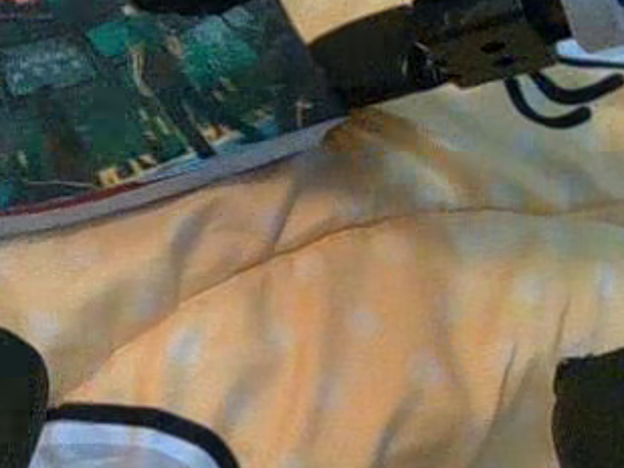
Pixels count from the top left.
the spot at (215, 196) z-depth = 261 millimeters.
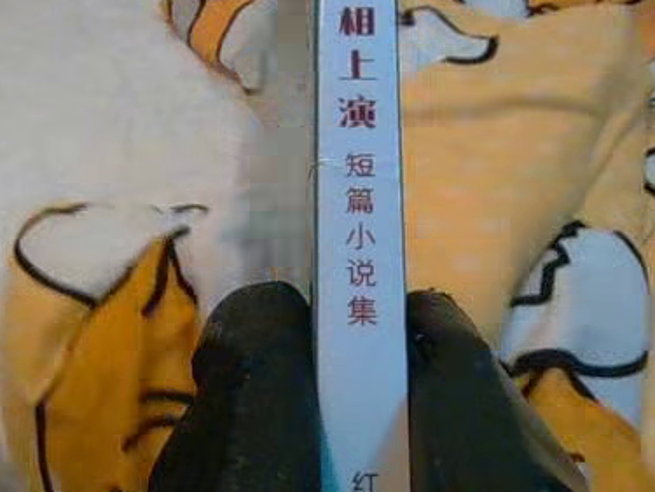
the spot at (317, 18) z-depth = 90 millimeters.
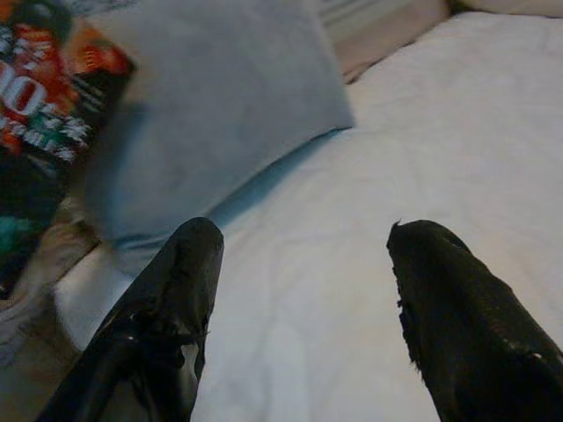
the spot at (191, 346) z-depth = 68 millimeters.
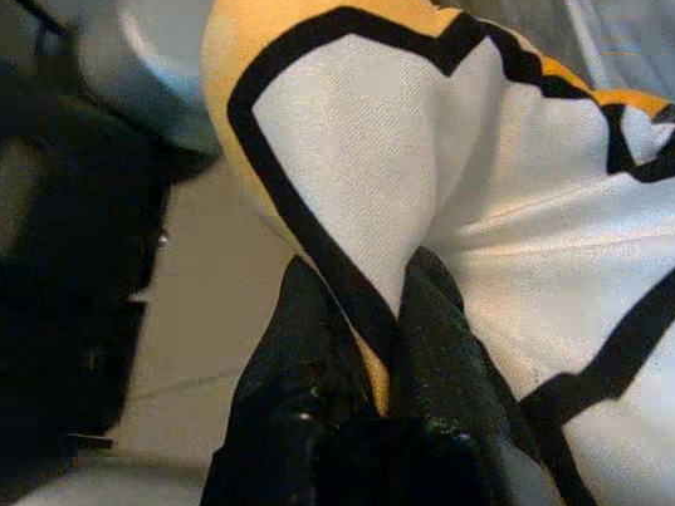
the spot at (583, 298) z-depth = 88 millimeters.
